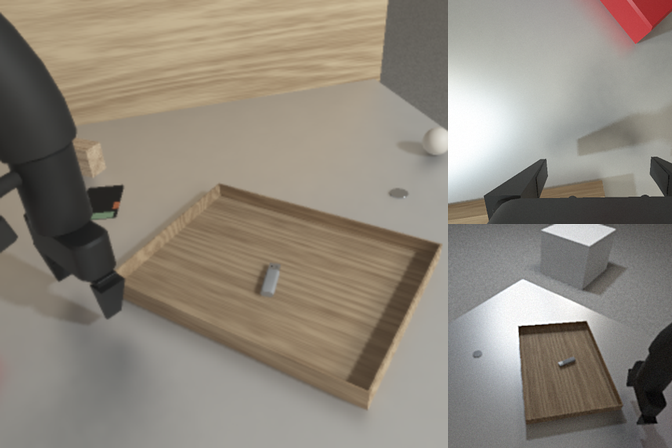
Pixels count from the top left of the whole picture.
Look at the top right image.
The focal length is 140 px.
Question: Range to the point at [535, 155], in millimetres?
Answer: About 147 millimetres from the camera.

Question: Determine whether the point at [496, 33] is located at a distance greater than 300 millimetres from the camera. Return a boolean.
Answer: false

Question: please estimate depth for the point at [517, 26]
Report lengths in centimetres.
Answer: That's 13 centimetres.

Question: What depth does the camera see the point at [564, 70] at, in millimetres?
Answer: The depth is 127 millimetres.

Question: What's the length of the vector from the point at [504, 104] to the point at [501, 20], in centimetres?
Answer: roughly 7 centimetres

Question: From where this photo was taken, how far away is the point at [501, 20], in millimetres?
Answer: Its depth is about 130 millimetres.

